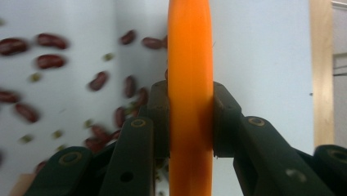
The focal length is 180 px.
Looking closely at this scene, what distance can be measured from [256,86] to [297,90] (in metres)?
0.081

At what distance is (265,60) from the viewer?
0.202 metres

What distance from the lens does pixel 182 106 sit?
0.076 metres

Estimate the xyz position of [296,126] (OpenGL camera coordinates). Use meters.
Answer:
(0.167, -0.037, -0.238)

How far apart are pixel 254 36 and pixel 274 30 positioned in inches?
1.37

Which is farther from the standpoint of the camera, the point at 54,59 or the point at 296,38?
the point at 296,38

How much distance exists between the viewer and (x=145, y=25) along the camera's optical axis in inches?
5.45

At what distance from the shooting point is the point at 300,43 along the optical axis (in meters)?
0.230

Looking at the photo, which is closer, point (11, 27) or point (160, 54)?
point (11, 27)

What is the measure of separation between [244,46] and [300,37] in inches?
4.15

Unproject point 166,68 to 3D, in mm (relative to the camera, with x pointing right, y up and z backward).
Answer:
(-5, 25, -148)

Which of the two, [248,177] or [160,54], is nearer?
[248,177]

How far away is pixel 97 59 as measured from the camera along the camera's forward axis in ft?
0.411

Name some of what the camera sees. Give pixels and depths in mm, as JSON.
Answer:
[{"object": "orange brush handle", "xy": [191, 81], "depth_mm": 76}]

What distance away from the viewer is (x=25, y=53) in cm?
10.7

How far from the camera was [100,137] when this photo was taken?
0.128 metres

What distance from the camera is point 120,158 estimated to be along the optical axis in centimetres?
5.4

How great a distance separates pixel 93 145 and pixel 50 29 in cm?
8.2
